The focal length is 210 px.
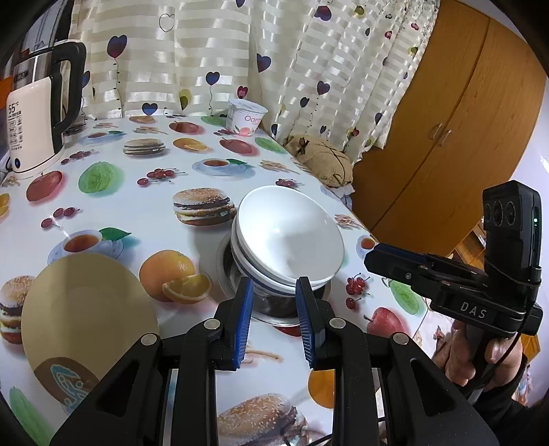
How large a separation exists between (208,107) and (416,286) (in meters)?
0.68

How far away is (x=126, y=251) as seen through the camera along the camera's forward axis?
0.20 metres

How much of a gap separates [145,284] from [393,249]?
0.25m

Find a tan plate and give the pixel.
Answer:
(86, 323)

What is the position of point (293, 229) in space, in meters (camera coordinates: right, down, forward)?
(0.023, -0.001, 0.228)

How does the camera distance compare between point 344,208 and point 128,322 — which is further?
point 344,208

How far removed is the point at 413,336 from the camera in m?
0.26

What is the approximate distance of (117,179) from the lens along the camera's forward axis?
10.38 inches

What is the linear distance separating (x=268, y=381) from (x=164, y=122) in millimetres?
594

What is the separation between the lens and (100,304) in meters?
0.13

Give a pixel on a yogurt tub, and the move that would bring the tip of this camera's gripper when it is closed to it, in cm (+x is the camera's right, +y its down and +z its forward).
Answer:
(245, 117), offset (-7.1, -33.3, 36.6)

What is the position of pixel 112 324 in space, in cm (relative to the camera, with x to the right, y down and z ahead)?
(-13.5, 7.9, 12.6)

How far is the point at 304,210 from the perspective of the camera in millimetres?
232

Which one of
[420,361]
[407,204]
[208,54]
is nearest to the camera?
[420,361]

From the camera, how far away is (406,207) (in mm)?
906

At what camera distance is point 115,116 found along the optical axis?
15.80 inches

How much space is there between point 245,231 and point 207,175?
0.742 feet

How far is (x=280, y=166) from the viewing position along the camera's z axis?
0.48m

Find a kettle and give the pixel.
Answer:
[38,113]

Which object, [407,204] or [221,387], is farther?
[407,204]
